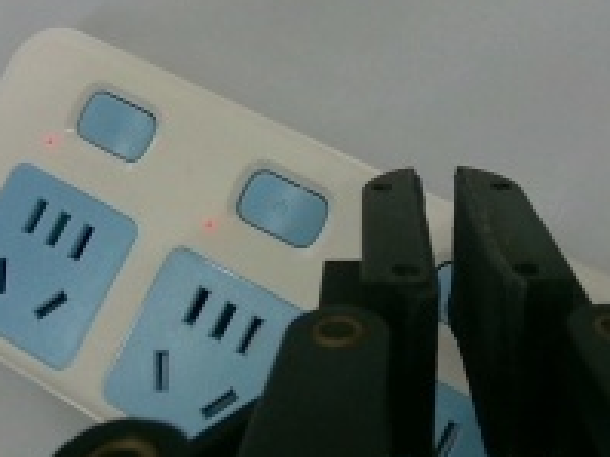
Prompt: I'd like the distance from the camera to the point at [507, 81]. Measure in inches.
Response: 6.2 inches

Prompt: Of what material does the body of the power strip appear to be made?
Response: The body of the power strip appears to be made of plastic.

Prompt: Say the depth of the point at [179, 274]. Measure in inches.
Response: 5.6 inches

Prompt: From the camera's point of view, how much farther is the white power strip located at [41, 237] than the point at [507, 249] in inches?
Response: 2.8 inches

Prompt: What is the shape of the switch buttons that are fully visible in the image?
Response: Rounded rectangles

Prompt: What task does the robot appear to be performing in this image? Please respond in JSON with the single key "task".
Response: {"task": "positioning the gripper over a power strip, possibly to press one of its switches"}

Prompt: how about the point at [59, 329], is it farther than 2.5 inches from the camera
Write 1 for yes and 0 for no.
Response: 1

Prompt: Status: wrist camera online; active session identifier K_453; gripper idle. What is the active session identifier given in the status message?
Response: K_453

